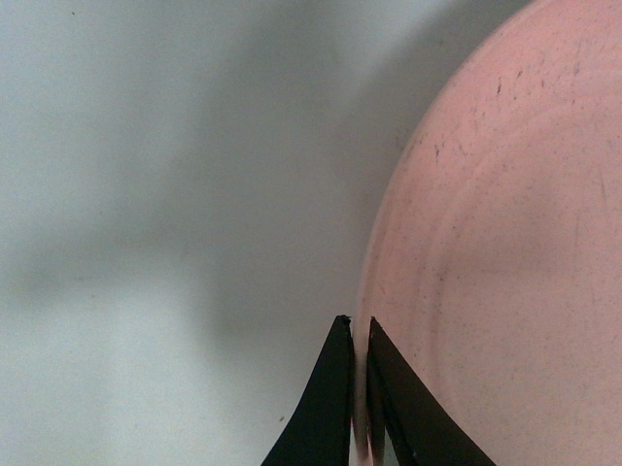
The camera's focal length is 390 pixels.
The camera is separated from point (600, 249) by 12.9 cm.
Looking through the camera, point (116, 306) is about 12.1 cm away.
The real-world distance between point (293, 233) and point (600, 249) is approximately 10.3 cm.
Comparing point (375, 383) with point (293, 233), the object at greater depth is point (293, 233).
